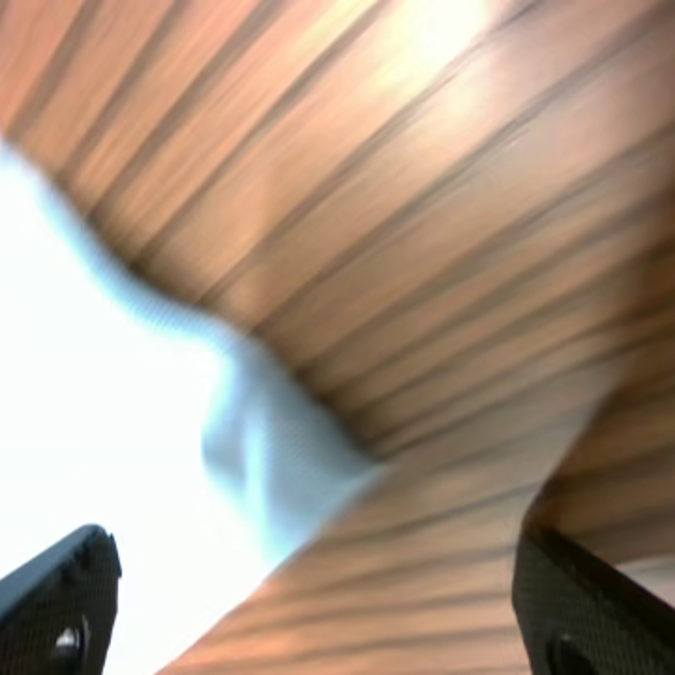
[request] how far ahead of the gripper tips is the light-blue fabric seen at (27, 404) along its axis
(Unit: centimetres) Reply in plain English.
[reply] The forward distance from the fingertips along the tool axis to the light-blue fabric seen at (27, 404) is 3.9 centimetres.
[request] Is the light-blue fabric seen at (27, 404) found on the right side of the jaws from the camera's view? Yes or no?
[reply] no
